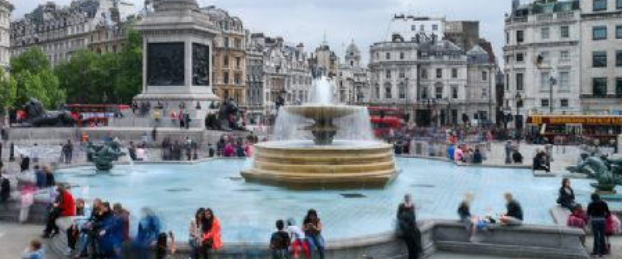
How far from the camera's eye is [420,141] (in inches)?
1601

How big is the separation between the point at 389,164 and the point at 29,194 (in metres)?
11.2

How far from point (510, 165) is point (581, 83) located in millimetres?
40246

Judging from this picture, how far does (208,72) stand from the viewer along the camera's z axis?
44692mm

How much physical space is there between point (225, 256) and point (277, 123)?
93.5ft

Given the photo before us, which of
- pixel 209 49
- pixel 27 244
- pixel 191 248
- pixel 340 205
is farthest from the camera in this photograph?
pixel 209 49

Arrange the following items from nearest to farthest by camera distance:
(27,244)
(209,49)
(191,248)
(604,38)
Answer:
(191,248), (27,244), (209,49), (604,38)

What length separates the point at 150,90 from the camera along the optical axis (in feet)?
140

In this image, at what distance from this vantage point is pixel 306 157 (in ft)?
63.3

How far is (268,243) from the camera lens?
10.2 metres

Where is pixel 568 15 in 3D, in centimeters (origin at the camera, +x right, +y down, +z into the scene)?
(2472, -1090, 6277)

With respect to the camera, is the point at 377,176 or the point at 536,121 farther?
the point at 536,121

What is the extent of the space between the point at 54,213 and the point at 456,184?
500 inches

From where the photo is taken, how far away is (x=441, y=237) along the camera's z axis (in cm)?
1242

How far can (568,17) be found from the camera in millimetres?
62769

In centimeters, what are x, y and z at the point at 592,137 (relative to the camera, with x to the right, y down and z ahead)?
(2005, 60, 4661)

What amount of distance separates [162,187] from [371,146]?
268 inches

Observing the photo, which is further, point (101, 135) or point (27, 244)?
point (101, 135)

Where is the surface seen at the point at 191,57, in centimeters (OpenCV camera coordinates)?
(-797, -481, 4257)

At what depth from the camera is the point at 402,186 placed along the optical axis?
791 inches

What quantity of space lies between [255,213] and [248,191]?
3966mm

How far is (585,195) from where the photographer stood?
720 inches

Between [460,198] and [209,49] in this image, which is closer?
[460,198]
